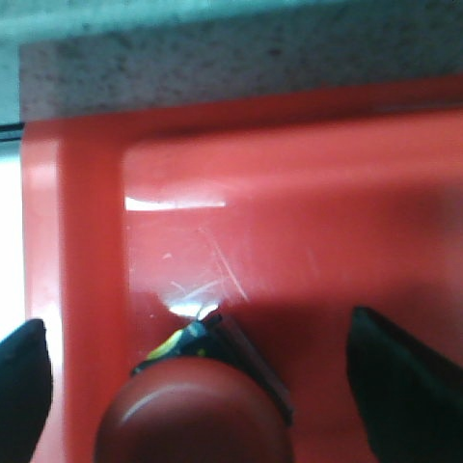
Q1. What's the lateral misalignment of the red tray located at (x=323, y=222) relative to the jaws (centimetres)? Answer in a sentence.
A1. Compared with the fingertips, the red tray located at (x=323, y=222) sits off to the side by 3.9 cm to the right.

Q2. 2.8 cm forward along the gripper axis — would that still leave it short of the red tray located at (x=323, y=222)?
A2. yes

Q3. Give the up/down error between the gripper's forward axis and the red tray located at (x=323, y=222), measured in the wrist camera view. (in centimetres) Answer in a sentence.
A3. In the gripper's frame, the red tray located at (x=323, y=222) sits relative to its pointing line, up or down, at 1.6 cm up.

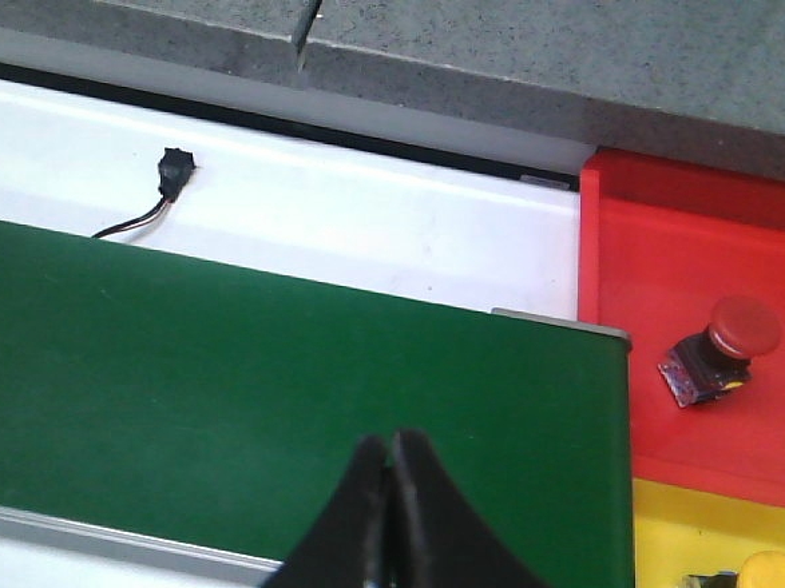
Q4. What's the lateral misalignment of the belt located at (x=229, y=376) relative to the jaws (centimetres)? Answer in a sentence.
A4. Compared with the fingertips, the belt located at (x=229, y=376) sits off to the side by 8.3 cm to the left.

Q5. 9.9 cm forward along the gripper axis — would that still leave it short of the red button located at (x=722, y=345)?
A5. yes

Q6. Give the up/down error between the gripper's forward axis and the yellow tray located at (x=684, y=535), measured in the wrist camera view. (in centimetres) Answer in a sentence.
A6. In the gripper's frame, the yellow tray located at (x=684, y=535) sits relative to its pointing line, up or down, at 18.3 cm down.

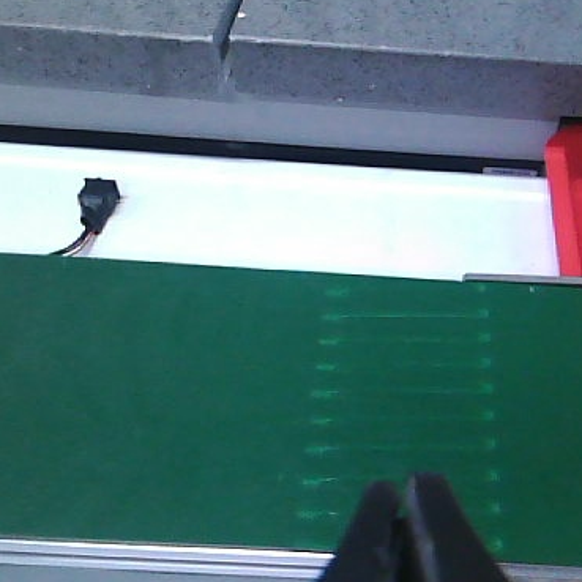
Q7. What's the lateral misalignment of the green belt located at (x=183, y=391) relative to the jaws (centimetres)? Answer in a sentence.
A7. Compared with the fingertips, the green belt located at (x=183, y=391) sits off to the side by 9.8 cm to the left.

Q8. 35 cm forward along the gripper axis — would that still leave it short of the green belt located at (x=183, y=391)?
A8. no

